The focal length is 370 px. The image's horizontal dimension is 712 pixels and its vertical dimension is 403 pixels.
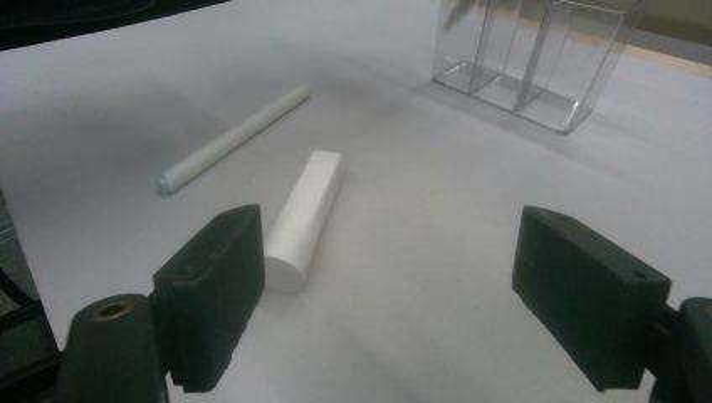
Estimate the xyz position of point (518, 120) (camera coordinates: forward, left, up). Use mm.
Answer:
(286, -128, 64)

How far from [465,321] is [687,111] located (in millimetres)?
284

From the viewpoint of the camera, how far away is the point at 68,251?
7.71 inches

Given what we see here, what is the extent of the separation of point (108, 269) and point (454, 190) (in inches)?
7.83

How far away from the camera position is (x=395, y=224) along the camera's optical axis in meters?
0.21

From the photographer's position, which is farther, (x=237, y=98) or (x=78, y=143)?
(x=237, y=98)

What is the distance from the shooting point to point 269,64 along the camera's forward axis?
14.03 inches

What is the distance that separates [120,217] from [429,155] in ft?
0.65

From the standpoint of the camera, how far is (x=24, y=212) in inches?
8.52

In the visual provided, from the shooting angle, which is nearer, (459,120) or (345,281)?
(345,281)

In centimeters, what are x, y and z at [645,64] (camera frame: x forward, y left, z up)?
(35.9, -28.8, 13.6)

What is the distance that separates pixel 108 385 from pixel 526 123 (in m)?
0.30

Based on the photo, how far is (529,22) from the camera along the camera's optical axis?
246 millimetres

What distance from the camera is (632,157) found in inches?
9.97

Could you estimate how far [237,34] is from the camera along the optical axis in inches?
16.11

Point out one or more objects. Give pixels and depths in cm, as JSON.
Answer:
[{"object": "short thick white cylinder", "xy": [306, 215], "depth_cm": 18.4}, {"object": "long thin white rod", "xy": [234, 133], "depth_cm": 25.6}]

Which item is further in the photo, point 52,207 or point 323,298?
point 52,207

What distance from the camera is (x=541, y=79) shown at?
26.1 centimetres
